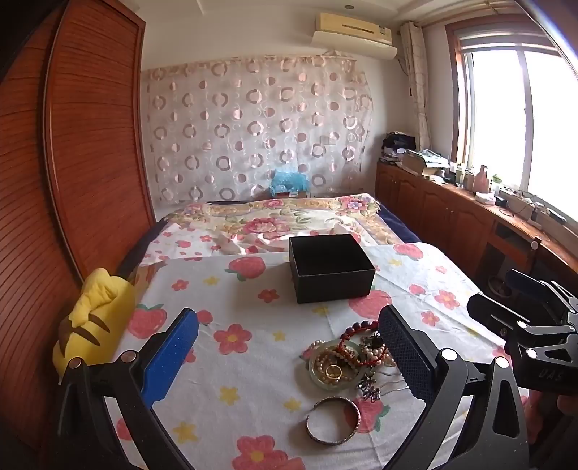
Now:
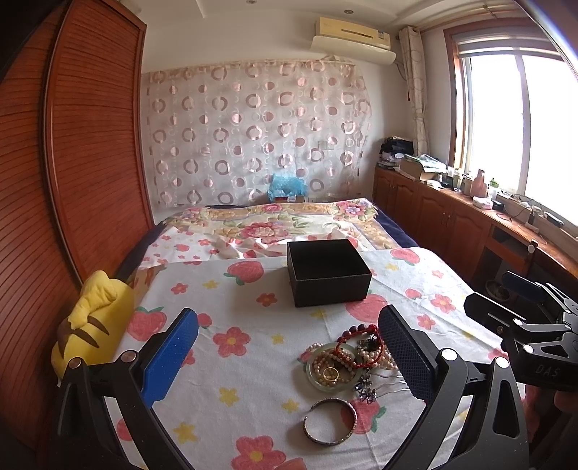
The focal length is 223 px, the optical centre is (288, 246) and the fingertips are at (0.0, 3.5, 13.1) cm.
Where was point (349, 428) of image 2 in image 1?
[352, 427]
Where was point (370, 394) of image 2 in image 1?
[373, 392]
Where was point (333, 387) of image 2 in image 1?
[336, 385]
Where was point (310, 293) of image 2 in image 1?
[312, 289]
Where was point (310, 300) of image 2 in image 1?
[312, 297]
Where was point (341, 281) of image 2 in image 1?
[344, 277]
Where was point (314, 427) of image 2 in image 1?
[316, 426]
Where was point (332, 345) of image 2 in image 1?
[335, 342]
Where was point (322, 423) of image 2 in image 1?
[324, 423]
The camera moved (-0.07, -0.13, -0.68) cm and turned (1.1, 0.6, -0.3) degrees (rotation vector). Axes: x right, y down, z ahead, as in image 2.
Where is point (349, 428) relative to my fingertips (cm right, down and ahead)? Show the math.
In image 1: (352, 427)
Lens distortion: too large to triangulate
Depth by eye ≈ 17.7 cm
Right of the camera ≈ 6.7 cm
Down from the camera ≈ 20.2 cm
Offset = (right, down, depth) − fingertips = (6.7, 20.2, 17.7) − (0.0, 3.5, 13.1) = (6.7, 16.7, 4.6) cm
Between the fingers? no
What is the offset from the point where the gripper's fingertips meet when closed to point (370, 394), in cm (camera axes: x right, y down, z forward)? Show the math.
In image 1: (373, 392)
Lens distortion: too large to triangulate
Depth by eye ≈ 20.4 cm
Right of the camera ≈ 9.5 cm
Down from the camera ≈ 17.2 cm
Offset = (right, down, depth) − fingertips = (9.5, 17.2, 20.4) − (0.0, 3.5, 13.1) = (9.5, 13.7, 7.3) cm
Between the fingers? no
